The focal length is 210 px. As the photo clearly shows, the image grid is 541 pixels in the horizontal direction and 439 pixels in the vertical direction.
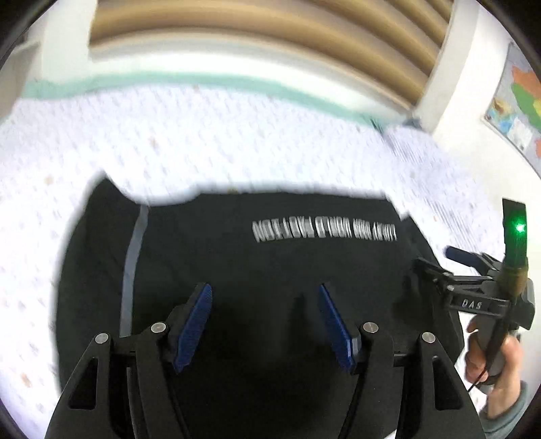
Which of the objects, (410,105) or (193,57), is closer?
(193,57)

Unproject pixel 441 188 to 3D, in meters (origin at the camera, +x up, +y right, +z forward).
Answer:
(0.149, 0.640, 0.554)

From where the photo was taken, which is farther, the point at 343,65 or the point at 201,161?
the point at 343,65

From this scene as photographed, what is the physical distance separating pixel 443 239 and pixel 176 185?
72.7 centimetres

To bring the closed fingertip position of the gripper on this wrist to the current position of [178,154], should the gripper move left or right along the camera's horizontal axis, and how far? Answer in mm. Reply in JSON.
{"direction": "left", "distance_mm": 195}

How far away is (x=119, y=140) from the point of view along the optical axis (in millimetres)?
383

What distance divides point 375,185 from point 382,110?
573mm

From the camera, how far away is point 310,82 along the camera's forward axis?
0.679 metres

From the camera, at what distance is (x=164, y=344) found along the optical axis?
0.065 meters

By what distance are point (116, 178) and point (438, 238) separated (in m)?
0.834

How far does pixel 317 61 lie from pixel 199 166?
2.107ft

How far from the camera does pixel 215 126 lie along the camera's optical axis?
1.629 ft

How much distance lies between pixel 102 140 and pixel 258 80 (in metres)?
0.593

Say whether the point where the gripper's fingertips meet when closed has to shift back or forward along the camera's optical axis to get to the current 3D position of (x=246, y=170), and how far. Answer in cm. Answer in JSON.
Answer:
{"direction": "forward", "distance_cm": 30.4}

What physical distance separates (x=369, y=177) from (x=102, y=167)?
691 millimetres

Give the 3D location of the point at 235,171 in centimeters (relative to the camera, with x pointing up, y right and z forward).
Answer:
(12.2, -6.6, 42.6)

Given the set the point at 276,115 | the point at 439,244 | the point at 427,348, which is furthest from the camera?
the point at 276,115

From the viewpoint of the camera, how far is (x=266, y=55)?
57.3 centimetres

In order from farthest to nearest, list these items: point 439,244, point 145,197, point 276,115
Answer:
point 276,115 > point 439,244 > point 145,197

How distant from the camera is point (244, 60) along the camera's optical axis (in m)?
0.581

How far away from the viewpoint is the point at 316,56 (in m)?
0.576

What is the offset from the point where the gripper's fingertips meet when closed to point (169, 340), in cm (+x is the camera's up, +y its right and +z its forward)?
(-0.8, -3.7, -6.5)

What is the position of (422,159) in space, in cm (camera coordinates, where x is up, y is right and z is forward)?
(28.2, 62.9, 63.7)

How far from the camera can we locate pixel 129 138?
0.396m

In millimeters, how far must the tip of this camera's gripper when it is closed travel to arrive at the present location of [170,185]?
317

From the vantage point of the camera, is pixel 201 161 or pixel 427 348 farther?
pixel 201 161

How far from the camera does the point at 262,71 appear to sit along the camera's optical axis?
0.626 meters
